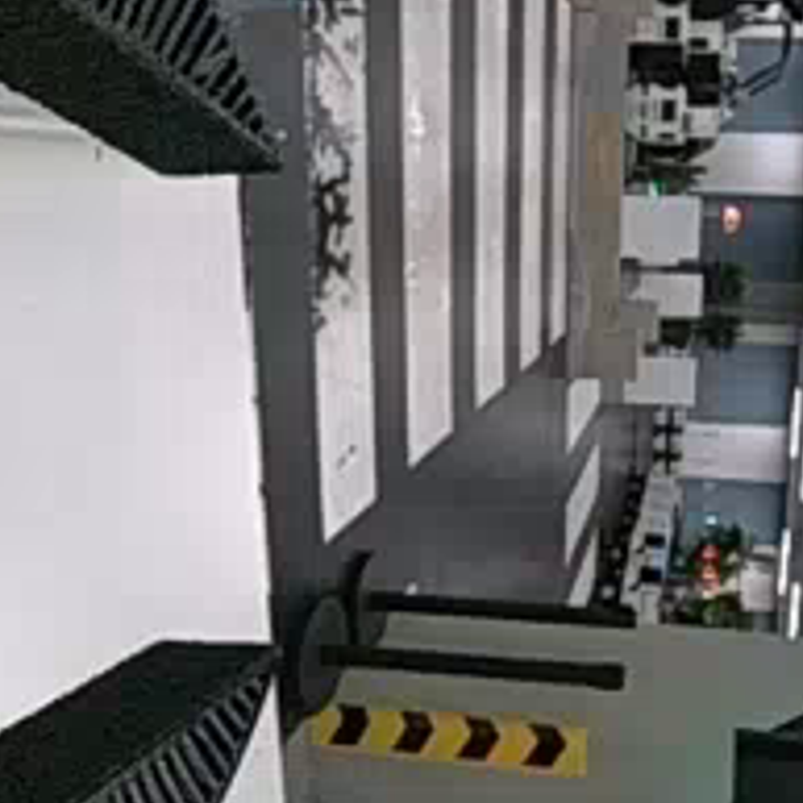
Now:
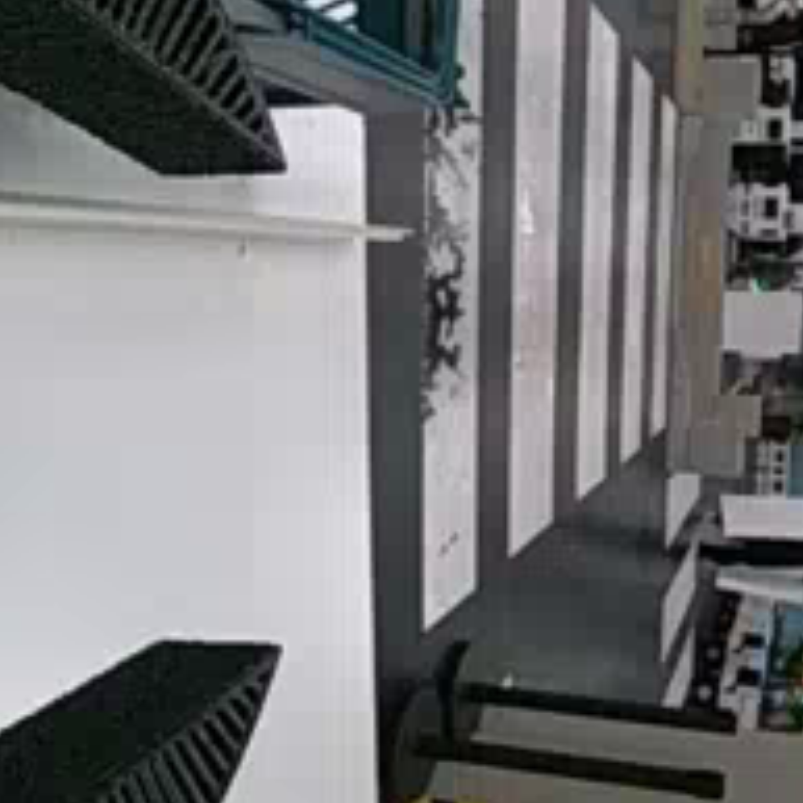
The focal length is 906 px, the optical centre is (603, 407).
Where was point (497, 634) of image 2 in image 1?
[399, 543]
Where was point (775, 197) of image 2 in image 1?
[673, 100]
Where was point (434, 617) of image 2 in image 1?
[335, 528]
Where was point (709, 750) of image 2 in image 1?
[609, 645]
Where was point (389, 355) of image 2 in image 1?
[274, 264]
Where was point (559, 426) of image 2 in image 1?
[457, 335]
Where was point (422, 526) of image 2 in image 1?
[318, 438]
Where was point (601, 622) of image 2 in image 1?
[504, 527]
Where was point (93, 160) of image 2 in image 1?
out of view
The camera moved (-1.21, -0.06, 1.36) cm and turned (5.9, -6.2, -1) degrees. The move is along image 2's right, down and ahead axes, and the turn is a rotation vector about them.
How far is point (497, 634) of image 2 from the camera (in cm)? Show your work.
Same point in image 1: (399, 543)
Lens distortion: small
Without the rotation = (399, 543) rotated by (-5.9, 6.2, 1) degrees = (494, 634)
Disparity in x = 494 - 497 = -3 px, too small to triangulate
Estimated depth ≈ 326.0 cm
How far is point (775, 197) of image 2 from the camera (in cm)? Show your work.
Same point in image 1: (673, 100)
Lens distortion: small
Without the rotation = (673, 100) rotated by (-5.9, 6.2, 1) degrees = (774, 199)
Disparity in y = 199 - 197 = 2 px, too small to triangulate
Estimated depth ≈ 898.3 cm
